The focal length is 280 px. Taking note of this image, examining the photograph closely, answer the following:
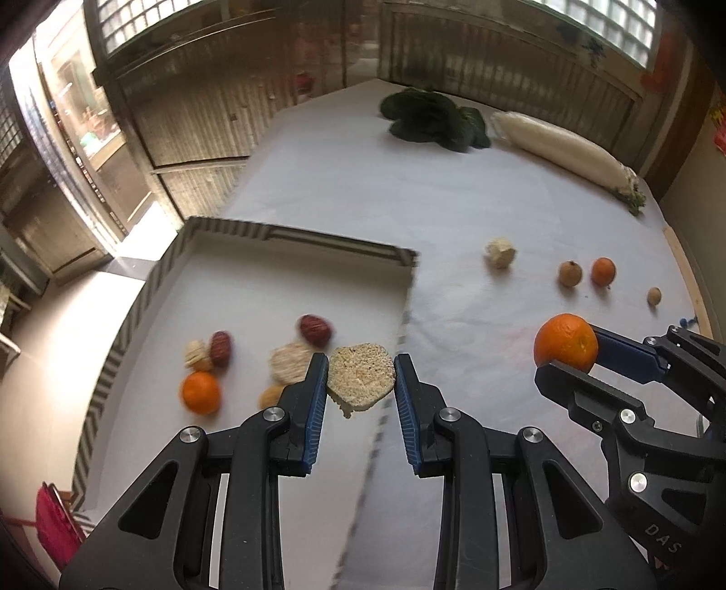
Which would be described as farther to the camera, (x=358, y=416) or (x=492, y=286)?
(x=492, y=286)

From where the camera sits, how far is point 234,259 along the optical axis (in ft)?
0.80

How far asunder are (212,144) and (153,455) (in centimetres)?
82.9

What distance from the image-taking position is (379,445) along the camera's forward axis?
16.7cm

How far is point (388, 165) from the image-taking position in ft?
1.06

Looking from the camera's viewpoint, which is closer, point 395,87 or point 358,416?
point 358,416

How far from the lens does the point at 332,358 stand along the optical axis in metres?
0.11

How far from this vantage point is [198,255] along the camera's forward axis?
0.815 feet

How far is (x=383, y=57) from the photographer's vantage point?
41.8cm

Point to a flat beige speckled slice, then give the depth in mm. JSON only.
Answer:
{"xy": [360, 378], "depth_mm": 106}

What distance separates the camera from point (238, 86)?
0.50 meters

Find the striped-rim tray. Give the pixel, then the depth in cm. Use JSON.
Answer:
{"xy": [291, 236], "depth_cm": 22.5}

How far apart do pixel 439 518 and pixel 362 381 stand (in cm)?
13.2

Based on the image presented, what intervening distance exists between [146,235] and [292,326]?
1.80m

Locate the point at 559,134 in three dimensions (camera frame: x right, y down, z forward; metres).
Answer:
(0.320, -0.260, 0.305)

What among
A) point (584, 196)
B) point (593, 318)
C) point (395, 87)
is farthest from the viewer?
point (395, 87)

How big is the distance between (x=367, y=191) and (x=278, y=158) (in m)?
0.15

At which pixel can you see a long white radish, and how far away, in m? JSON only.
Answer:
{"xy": [563, 147], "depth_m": 0.314}

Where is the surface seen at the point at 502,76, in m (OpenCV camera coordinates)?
(0.303, -0.465, 0.395)

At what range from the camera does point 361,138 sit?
1.185ft
